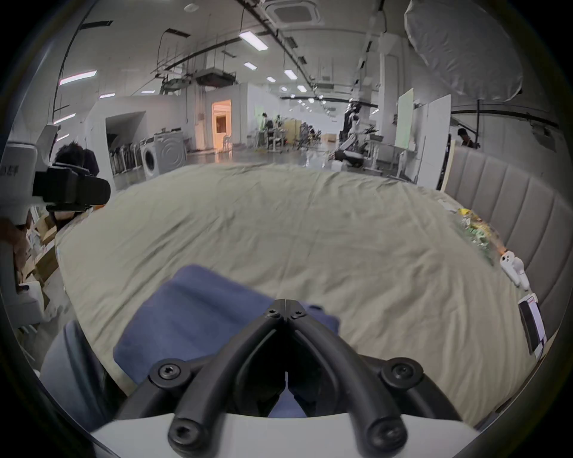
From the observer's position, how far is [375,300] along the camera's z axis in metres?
0.218

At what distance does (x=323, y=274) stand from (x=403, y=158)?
4470mm

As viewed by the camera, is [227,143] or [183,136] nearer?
[183,136]

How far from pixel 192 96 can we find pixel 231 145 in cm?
302.0

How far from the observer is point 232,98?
18.176ft

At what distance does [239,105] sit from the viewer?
18.597 ft

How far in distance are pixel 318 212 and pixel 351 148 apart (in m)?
3.997

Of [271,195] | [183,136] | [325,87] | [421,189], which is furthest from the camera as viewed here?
[325,87]

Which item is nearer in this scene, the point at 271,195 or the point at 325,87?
the point at 271,195

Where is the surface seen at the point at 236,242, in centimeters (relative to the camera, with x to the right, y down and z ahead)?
(-10.0, 2.7, 32.8)

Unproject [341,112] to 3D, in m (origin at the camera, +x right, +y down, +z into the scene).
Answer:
(2.253, -4.830, 5.707)

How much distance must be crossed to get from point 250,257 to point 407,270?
0.300 metres

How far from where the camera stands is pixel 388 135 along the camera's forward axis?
13.606ft

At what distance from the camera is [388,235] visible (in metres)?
0.367

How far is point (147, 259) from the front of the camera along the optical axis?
26.2cm

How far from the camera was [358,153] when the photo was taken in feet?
11.640

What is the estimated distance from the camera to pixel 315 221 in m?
0.410

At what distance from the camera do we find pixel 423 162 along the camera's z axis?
7.764 ft

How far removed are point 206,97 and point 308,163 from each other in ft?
20.748

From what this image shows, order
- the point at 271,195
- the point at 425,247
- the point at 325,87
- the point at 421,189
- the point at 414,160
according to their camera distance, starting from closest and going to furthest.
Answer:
the point at 425,247 < the point at 271,195 < the point at 421,189 < the point at 414,160 < the point at 325,87

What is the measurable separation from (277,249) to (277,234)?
4.8 centimetres

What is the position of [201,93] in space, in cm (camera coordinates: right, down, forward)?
(-376.4, -602.4, 528.5)

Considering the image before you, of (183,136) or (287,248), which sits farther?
(183,136)
